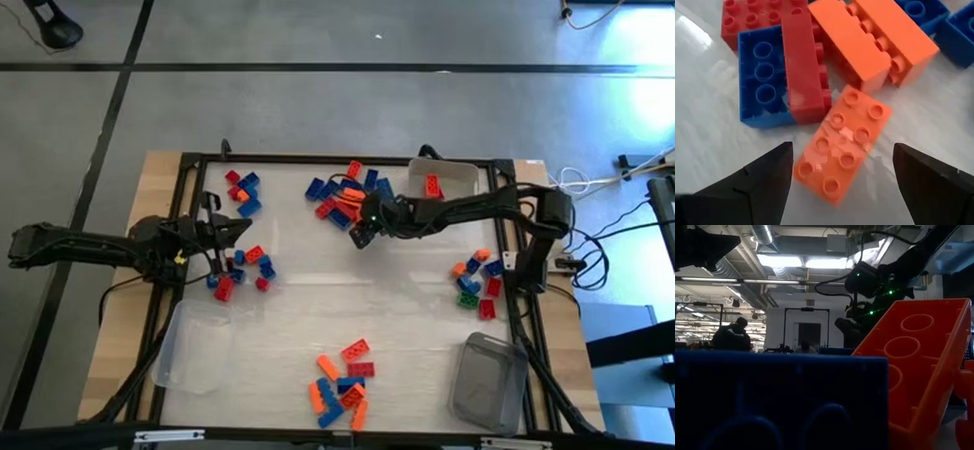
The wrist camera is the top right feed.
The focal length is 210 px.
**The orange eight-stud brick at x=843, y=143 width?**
0.032 m

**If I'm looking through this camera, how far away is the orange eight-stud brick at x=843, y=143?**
0.119 m

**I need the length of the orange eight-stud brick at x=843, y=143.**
0.063 m

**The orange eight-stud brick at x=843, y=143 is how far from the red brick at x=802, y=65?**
0.051 m

